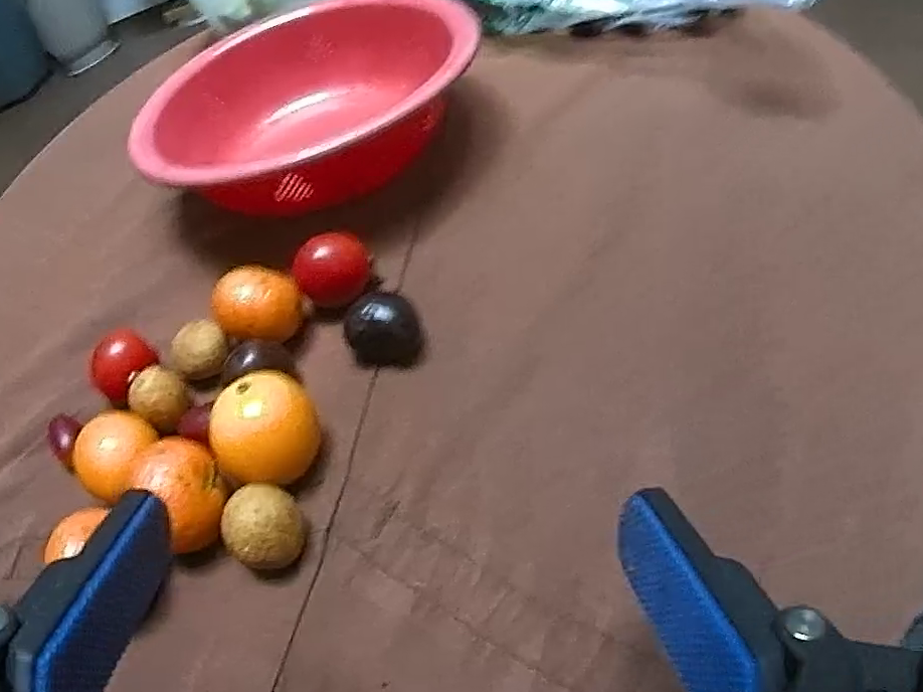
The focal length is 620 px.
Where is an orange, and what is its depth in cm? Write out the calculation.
Location: (263, 416)
Edges: (265, 370), (265, 482)
Apparent size = 482 - 370 = 112 px
True size ≈ 3.7 cm
Distance from the camera = focal length × true size / apparent size = 620 × 3.7 / 112 = 20.5 cm
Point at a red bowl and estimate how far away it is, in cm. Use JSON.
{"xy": [302, 112], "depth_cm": 37.3}
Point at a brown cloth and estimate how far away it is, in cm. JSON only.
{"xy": [699, 267], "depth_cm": 22.6}
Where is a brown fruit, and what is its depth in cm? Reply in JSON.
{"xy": [157, 393], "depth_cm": 22.8}
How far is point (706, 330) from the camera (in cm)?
20.7
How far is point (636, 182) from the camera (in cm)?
26.4
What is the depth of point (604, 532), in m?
0.173
